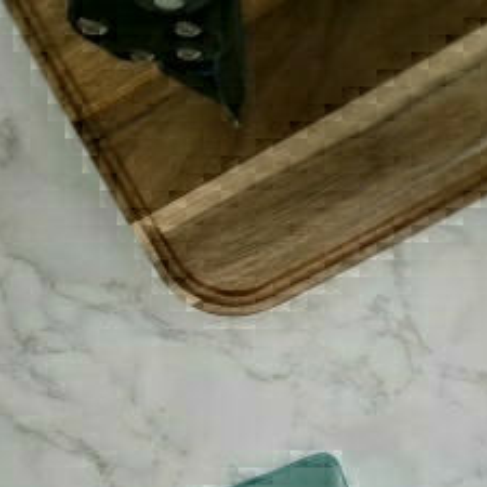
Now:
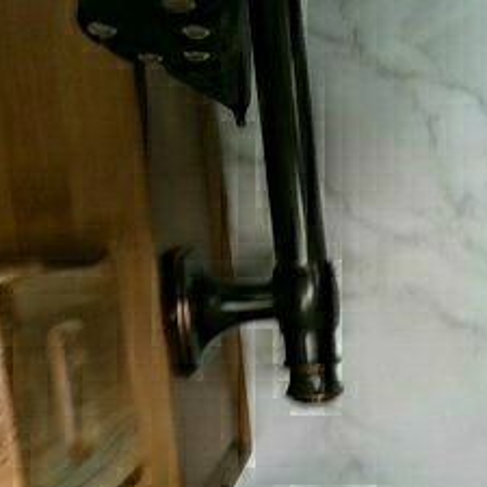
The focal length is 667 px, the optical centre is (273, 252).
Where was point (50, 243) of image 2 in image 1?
out of view
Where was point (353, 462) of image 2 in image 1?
out of view
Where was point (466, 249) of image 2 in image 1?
[31, 375]
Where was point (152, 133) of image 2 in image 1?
out of view
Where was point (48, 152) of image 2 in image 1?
out of view
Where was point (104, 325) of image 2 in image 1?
out of view
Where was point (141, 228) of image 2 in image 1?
out of view
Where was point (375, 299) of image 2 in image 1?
out of view
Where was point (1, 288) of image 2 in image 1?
out of view
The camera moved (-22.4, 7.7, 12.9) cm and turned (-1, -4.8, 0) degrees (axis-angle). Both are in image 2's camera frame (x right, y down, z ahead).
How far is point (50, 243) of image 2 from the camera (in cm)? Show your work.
Same point in image 1: out of view, so can't triangulate
Estimated depth ≈ 23.4 cm
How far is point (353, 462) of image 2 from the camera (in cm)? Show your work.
Same point in image 1: out of view, so can't triangulate
Estimated depth ≈ 35.5 cm
